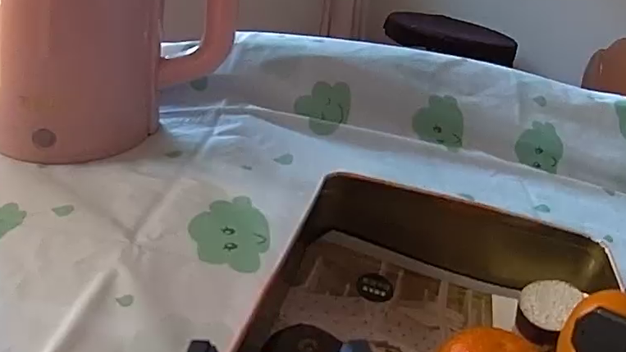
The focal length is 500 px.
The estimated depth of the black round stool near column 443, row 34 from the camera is 1866mm.
